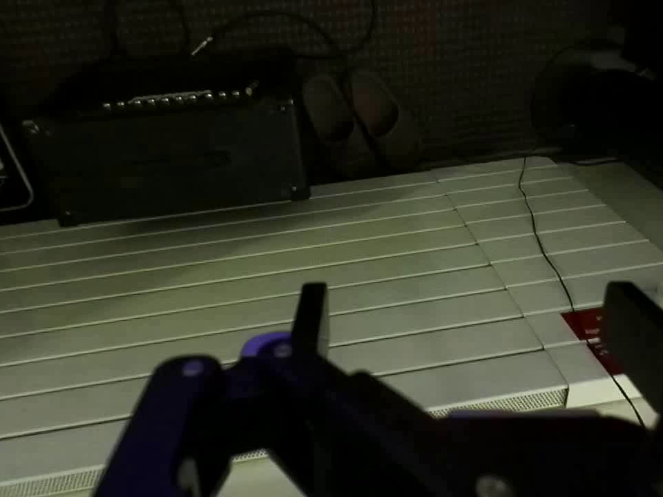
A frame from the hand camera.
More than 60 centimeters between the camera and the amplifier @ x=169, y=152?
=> yes
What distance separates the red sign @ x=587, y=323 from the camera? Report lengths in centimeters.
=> 73.5 centimeters, roughly.
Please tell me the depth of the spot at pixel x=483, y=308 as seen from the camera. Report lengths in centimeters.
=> I'd estimate 79.4 centimeters.
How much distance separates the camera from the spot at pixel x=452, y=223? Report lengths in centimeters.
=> I'd estimate 105.0 centimeters.
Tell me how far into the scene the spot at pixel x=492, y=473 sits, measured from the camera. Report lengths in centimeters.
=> Somewhere near 7.0 centimeters.
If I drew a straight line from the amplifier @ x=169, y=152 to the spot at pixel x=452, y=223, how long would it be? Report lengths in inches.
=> I'd say 22.5 inches.
